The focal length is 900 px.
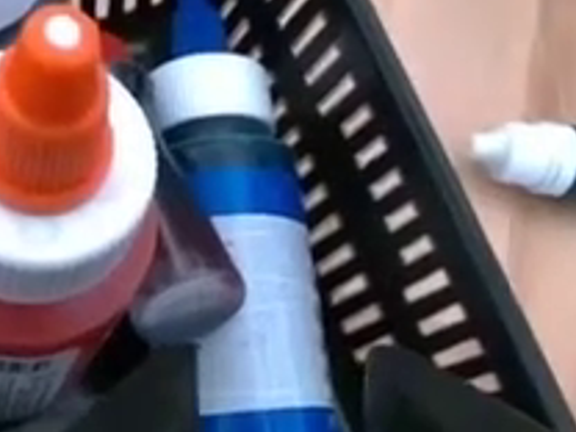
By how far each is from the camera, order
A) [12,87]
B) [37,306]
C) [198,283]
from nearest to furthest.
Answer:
[12,87] < [37,306] < [198,283]

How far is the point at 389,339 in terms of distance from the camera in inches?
7.25

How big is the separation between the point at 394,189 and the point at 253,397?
4.7 centimetres

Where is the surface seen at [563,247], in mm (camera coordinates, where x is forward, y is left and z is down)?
(234, -69, 8)

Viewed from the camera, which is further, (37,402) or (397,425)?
(37,402)

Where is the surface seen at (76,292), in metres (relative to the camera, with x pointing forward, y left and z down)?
(0.105, 0.025, 0.009)

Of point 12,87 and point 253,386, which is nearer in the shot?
point 12,87

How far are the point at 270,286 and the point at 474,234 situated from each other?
0.124 ft

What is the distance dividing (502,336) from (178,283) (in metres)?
0.06

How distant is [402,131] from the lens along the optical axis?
16.8 cm

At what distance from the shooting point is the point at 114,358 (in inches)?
7.10

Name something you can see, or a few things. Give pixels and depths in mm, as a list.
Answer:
- blue bottle (242,286): 161 mm
- black basket (422,256): 172 mm

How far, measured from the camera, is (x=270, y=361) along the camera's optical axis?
16.2cm

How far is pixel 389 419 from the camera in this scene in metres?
0.10

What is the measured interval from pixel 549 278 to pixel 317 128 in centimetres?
8.0

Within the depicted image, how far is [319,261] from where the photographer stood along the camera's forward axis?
197 millimetres

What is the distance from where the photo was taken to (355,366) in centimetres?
19.6

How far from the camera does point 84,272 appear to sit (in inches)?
3.97
